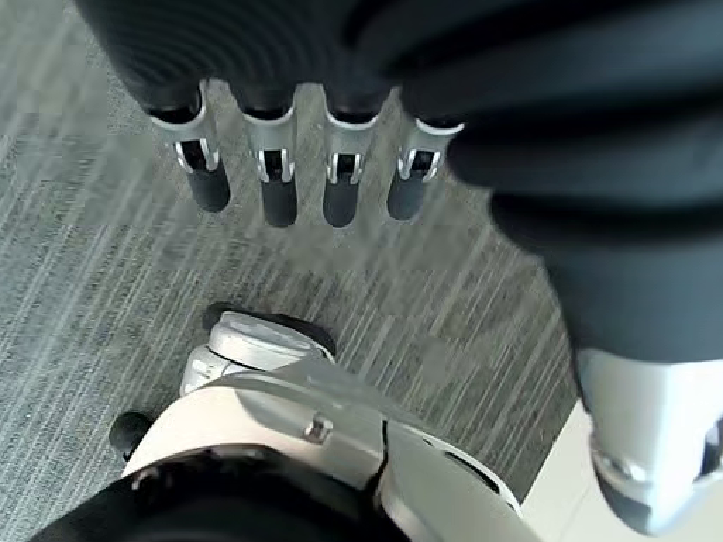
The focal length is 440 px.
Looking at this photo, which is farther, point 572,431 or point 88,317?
point 572,431

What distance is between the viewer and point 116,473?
56.4cm

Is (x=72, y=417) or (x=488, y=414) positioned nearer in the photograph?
(x=72, y=417)

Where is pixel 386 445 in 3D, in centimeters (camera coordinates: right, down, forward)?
(0.7, 4.7, 11.5)

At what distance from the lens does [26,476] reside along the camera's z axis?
21.56 inches

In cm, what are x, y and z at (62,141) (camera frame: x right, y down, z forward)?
(-36.5, -15.7, 54.5)

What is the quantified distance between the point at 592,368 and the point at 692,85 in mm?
51

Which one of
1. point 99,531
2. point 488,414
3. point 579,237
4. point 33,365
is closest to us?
point 579,237

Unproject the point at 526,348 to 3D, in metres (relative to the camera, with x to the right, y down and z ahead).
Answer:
(0.245, 0.117, 0.659)

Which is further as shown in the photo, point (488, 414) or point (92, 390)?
point (488, 414)

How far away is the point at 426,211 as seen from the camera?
629 millimetres

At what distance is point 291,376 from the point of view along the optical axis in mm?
154

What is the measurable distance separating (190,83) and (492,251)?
1.948 ft

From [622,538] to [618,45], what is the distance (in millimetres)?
648

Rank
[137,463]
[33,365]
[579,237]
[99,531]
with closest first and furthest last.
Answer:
[579,237], [99,531], [137,463], [33,365]

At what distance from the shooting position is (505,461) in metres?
0.66

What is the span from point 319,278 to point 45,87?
39.9 cm

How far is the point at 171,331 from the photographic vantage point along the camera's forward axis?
572mm

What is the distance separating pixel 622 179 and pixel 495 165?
0.02 meters

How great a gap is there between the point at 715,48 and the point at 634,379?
0.05 meters

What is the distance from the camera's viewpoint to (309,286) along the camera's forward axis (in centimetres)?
60.3

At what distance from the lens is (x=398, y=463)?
0.353 ft

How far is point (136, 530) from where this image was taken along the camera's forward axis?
0.09m
